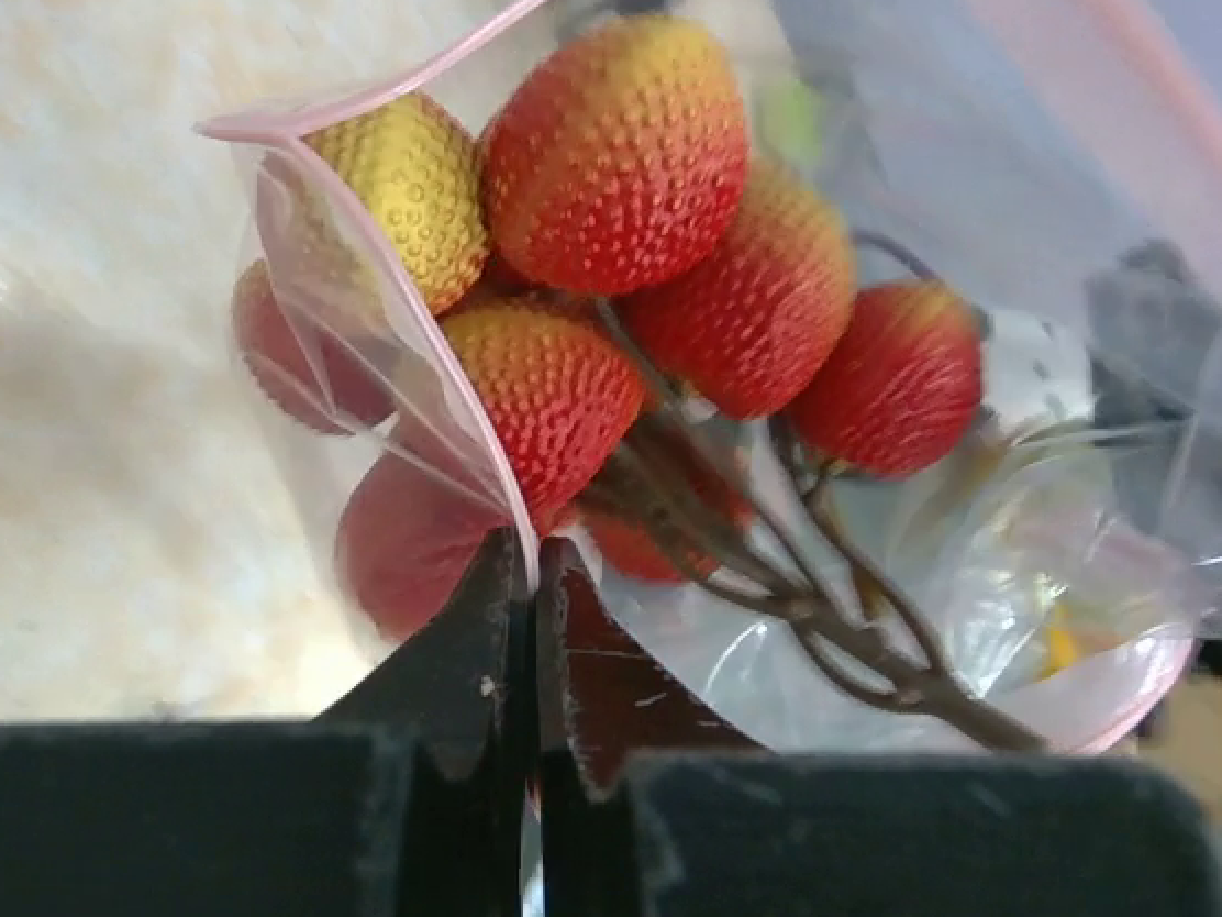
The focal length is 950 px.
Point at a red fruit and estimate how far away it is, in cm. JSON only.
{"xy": [886, 405], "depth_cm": 15.2}
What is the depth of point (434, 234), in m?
0.131
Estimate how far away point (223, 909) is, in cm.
3.0
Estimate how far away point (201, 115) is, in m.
0.324
